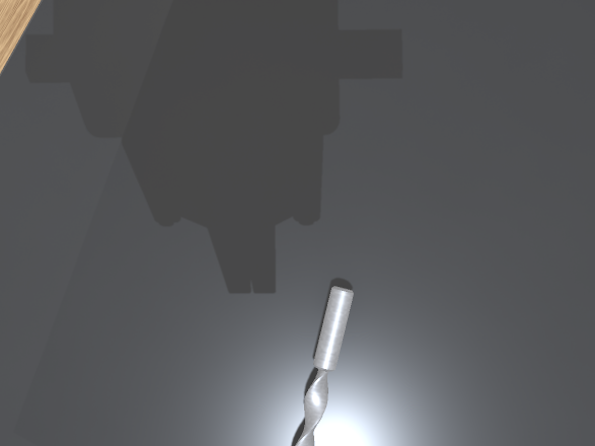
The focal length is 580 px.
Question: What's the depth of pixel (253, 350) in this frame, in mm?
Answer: 230 millimetres

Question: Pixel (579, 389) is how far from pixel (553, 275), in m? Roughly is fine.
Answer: 0.05 metres

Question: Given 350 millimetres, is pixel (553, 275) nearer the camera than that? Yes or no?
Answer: yes

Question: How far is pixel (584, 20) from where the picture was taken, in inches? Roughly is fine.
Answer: 9 inches

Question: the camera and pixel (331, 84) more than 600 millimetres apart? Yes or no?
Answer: no

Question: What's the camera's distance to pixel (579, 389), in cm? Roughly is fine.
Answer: 23 centimetres

